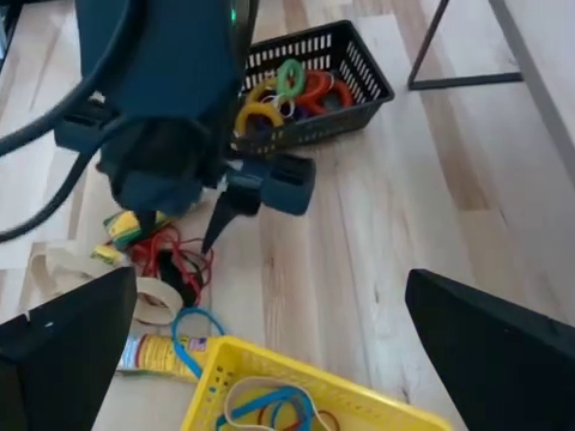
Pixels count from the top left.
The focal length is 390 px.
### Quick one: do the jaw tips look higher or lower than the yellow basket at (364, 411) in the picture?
higher

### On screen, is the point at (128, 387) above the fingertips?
nope

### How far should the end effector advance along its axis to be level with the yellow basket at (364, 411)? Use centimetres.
10.2 centimetres

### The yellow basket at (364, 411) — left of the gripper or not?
nope

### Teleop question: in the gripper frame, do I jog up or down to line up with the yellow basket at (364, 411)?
down

